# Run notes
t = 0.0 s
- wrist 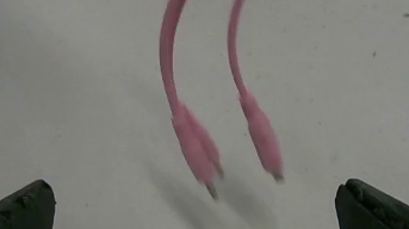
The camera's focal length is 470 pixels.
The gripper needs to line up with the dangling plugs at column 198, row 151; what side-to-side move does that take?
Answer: right: 1 mm
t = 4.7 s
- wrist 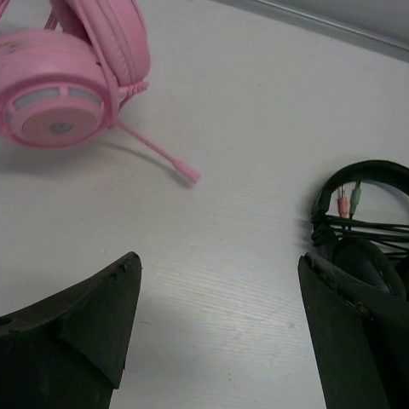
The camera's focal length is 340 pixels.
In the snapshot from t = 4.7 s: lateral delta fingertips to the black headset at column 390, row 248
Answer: right: 187 mm
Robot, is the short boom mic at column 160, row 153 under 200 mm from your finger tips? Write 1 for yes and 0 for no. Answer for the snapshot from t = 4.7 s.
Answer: 0
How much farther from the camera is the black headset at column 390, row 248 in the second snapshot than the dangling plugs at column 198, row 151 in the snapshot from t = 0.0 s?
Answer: 74 mm
